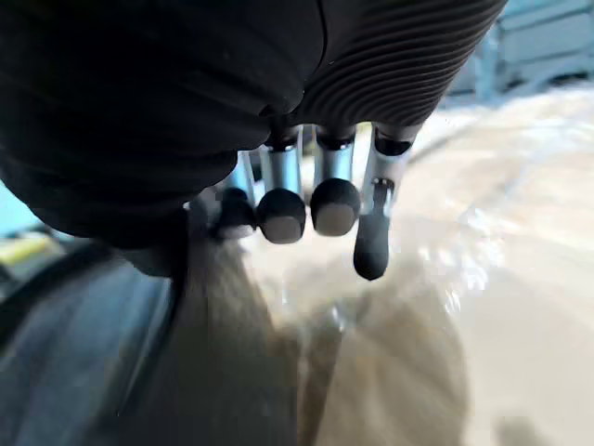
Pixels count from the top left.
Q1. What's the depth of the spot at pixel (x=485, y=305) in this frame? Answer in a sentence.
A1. I'd estimate 11.0 centimeters.

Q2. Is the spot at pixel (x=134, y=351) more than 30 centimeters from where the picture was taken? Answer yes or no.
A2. No.

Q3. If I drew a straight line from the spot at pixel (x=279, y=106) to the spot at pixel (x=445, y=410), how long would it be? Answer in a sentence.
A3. I'd say 10.2 centimeters.

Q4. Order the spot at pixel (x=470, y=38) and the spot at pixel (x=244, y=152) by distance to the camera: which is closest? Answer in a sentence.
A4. The spot at pixel (x=470, y=38) is nearer the lens.

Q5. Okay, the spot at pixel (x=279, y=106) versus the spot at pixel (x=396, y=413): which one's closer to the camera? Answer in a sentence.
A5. That's the spot at pixel (x=279, y=106).

